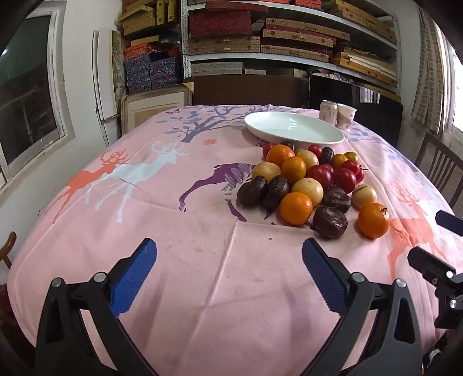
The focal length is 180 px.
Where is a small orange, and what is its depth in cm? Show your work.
Location: (296, 206)
Edges: (287, 222), (304, 194)
Apparent size = sqrt((304 - 287)^2 + (222 - 194)^2) = 33 px
Real size ≈ 3.6 cm
Distance = focal length * real size / apparent size = 180 * 3.6 / 33 = 19.6 cm
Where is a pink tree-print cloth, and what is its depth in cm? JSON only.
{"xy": [229, 299], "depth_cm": 12.7}
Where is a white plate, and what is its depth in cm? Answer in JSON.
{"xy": [272, 127], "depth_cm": 45.3}
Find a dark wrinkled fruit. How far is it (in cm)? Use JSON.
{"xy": [330, 222], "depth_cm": 16.5}
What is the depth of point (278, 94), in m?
1.15
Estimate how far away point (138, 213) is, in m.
0.21
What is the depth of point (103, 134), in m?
1.15
